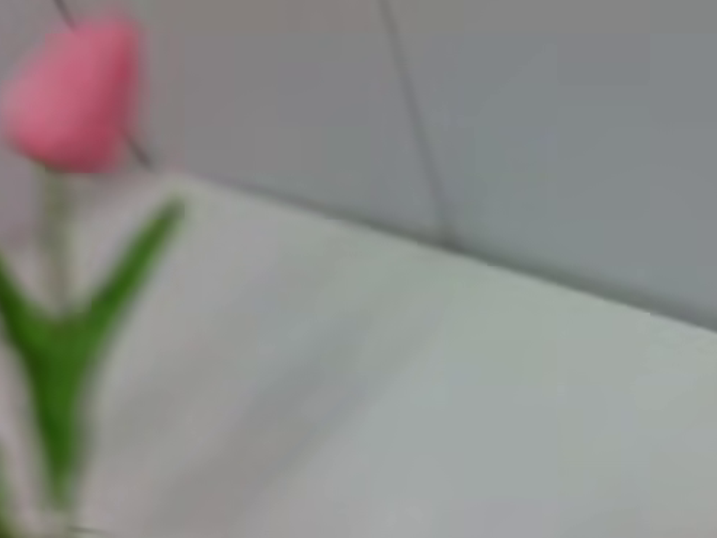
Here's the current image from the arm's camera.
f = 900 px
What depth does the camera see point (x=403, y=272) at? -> About 55.3 cm.
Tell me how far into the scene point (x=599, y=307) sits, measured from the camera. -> About 48.5 cm.
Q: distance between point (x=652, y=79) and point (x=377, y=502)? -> About 23.3 cm.
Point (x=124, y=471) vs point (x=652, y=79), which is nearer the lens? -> Point (x=652, y=79).
